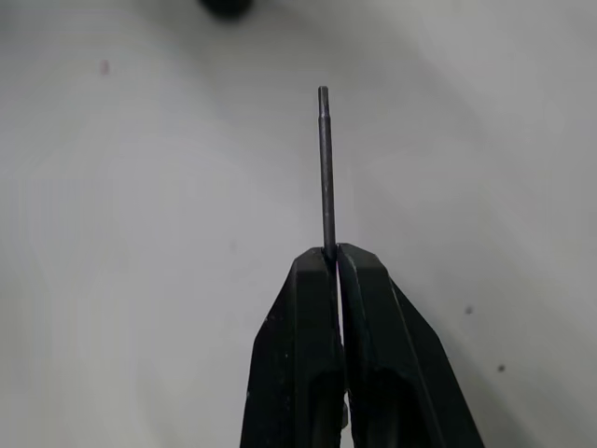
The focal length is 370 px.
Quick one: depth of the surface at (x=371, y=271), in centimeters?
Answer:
7.7
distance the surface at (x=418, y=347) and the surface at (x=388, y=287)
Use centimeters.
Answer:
1.3
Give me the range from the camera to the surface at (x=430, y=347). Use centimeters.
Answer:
6.5
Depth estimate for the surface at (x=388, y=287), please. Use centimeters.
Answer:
7.3
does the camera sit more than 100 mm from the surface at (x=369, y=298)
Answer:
No.
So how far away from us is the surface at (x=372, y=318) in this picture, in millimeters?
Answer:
67
